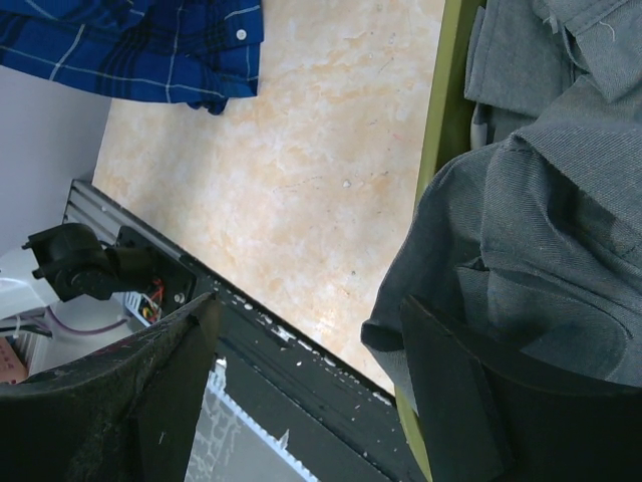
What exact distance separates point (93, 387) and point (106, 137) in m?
0.74

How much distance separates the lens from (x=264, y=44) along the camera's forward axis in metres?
0.48

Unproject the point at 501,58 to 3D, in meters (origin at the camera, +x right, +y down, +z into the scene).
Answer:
(0.086, -0.088, 0.185)

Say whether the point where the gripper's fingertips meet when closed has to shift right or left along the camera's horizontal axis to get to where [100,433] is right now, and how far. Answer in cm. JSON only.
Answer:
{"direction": "left", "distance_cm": 3.3}

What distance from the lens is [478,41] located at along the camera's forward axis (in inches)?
7.27

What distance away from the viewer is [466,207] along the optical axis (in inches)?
6.99

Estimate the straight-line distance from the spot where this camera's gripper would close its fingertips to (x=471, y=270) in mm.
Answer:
80

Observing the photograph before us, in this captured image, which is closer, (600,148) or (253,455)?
(600,148)

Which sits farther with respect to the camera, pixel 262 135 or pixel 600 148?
pixel 262 135

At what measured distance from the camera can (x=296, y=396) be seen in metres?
0.43

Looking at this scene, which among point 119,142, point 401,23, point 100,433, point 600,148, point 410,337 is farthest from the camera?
point 119,142

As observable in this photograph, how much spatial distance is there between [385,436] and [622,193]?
33.4 cm

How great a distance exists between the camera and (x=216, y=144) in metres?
0.52

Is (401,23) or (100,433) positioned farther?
(401,23)

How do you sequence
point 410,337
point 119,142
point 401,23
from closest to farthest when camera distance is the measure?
1. point 410,337
2. point 401,23
3. point 119,142

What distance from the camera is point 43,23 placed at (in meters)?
0.38

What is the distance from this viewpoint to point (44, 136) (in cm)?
66.6

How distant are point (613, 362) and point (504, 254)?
0.05m

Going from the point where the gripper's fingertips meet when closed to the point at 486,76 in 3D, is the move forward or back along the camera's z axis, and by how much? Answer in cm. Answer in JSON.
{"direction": "forward", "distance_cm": 3.2}

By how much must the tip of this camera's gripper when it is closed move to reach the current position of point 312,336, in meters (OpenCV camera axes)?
(-0.005, 0.078, 0.270)

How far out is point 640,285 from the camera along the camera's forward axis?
11.4 cm

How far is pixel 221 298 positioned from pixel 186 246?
4.01 inches

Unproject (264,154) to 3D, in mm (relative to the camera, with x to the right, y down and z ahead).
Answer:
(-67, -108, 469)

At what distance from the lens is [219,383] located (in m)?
0.49

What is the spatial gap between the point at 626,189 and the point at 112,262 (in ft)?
1.76

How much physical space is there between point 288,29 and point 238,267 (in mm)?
288

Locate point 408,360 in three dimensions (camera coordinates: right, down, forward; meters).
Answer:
(0.030, 0.039, 0.133)
